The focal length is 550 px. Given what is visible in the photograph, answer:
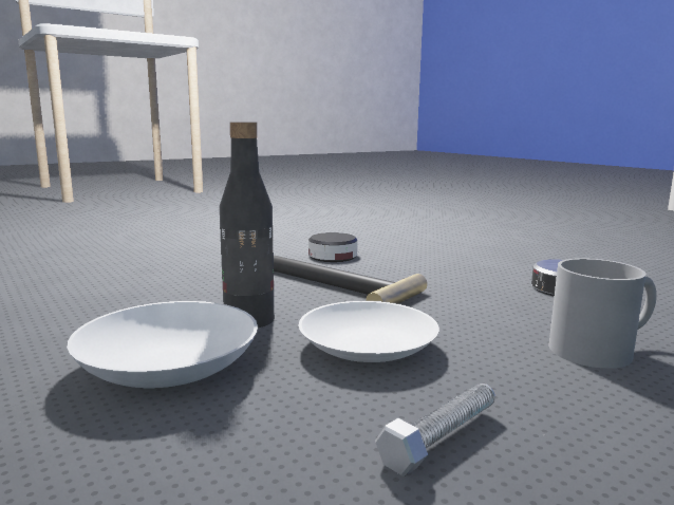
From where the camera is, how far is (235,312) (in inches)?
22.87

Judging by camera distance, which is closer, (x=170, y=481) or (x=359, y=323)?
(x=170, y=481)

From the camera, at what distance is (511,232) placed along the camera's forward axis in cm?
116.7

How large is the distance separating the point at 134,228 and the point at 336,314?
70.4cm

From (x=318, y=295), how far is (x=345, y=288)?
4.4 centimetres

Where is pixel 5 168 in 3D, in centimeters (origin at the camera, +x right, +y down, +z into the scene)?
(-145.9, -37.0, 240.3)

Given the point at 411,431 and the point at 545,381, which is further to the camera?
the point at 545,381

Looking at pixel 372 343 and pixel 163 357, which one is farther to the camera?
pixel 372 343

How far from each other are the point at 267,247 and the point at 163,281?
25.9cm

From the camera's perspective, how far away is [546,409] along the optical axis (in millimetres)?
460

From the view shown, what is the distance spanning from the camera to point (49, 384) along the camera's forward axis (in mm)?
494

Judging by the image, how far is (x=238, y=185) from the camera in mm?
597

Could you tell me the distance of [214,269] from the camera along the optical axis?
34.03 inches

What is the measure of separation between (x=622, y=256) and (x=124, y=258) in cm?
87.6

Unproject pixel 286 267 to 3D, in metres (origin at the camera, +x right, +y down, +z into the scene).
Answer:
(-0.076, 0.023, 0.824)

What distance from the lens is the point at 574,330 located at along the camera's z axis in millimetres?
543

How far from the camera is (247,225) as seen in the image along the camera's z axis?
59.8 cm
